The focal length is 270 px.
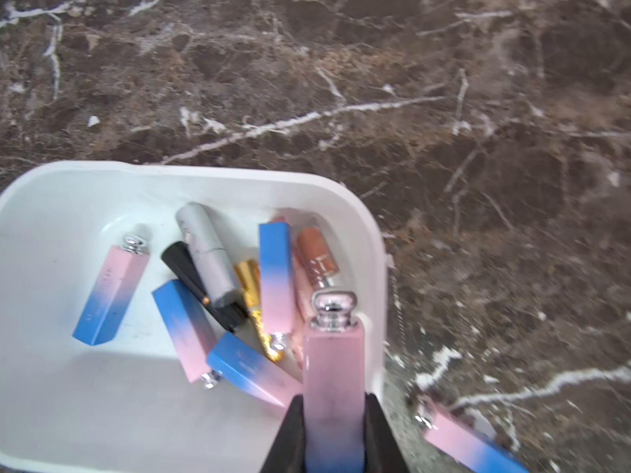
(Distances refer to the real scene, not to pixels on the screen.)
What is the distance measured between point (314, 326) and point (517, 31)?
291mm

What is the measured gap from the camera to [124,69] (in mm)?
254

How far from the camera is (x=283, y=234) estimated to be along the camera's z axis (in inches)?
7.15

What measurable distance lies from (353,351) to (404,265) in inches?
5.63

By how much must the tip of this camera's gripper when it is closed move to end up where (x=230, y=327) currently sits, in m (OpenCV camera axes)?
(-0.068, 0.011, 0.104)

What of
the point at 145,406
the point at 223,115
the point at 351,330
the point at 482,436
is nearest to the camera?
the point at 351,330

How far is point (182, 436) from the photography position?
177mm

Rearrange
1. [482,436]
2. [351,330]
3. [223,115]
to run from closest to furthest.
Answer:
[351,330] < [482,436] < [223,115]

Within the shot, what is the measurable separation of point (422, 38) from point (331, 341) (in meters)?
0.256

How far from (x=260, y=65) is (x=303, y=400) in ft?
0.823

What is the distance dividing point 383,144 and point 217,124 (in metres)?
0.145

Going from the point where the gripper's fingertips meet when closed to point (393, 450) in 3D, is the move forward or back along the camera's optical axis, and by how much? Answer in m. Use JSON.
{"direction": "back", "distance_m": 0.032}

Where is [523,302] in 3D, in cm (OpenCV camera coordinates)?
(16.2, 4.8, 19.6)

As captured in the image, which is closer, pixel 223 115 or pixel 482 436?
pixel 482 436

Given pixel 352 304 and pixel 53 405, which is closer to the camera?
pixel 352 304

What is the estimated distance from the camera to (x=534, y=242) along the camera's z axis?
200 mm

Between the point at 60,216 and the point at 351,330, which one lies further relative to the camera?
the point at 60,216

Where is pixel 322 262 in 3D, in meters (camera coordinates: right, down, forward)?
(0.005, 0.018, 0.193)

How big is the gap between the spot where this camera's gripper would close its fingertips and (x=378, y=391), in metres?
0.058

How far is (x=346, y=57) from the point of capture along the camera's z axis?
0.232 metres

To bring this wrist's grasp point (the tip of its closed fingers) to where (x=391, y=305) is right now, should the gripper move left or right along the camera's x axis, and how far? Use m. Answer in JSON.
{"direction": "right", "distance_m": 0.054}

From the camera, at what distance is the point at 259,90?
0.237 metres

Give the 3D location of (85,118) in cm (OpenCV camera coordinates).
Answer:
(-20.6, -9.9, 25.2)

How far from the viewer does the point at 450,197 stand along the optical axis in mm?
210

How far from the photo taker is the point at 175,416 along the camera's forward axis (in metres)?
0.196

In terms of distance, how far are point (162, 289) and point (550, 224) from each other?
30.4 centimetres

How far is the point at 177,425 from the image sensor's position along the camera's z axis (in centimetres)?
18.7
